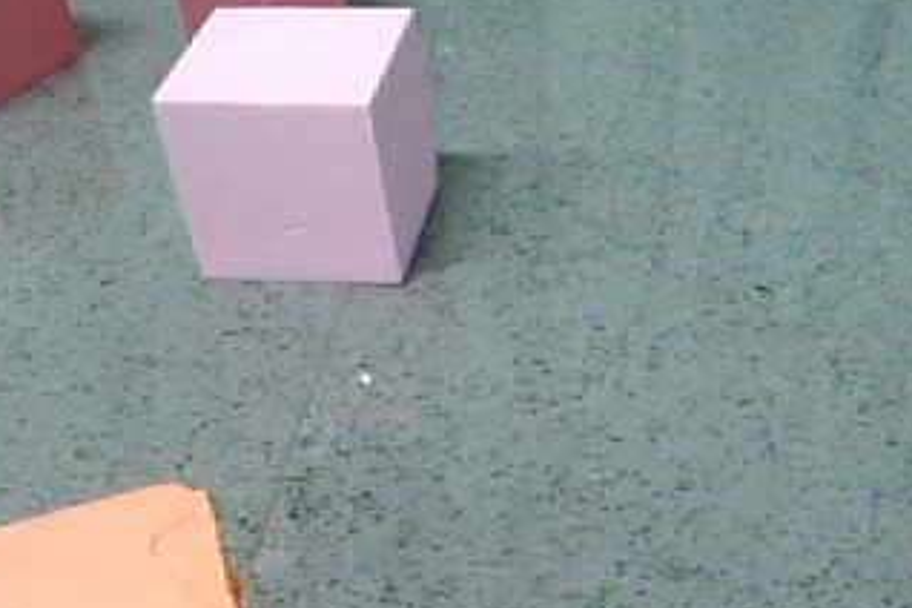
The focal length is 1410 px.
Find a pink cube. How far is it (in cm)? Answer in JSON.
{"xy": [293, 113], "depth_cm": 38.9}
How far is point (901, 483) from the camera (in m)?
0.349
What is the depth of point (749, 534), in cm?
33.8
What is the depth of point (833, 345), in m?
0.392
